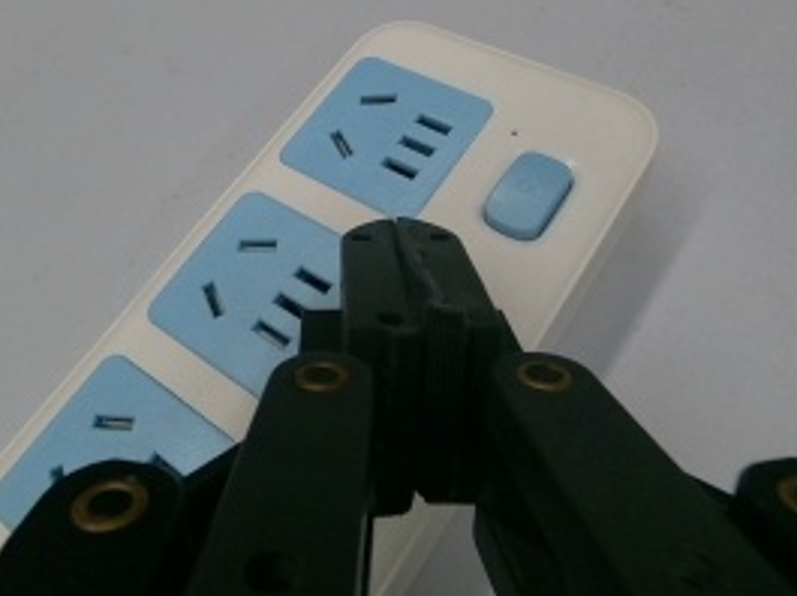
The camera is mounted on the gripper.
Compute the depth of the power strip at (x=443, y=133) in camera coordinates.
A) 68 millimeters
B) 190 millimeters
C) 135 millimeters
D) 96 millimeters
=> C) 135 millimeters
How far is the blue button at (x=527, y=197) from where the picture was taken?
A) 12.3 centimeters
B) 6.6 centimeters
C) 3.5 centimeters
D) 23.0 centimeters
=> A) 12.3 centimeters
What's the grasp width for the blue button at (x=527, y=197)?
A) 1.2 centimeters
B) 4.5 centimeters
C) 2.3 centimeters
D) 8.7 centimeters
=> A) 1.2 centimeters
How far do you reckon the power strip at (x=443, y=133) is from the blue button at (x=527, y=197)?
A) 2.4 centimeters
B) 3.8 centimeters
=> A) 2.4 centimeters
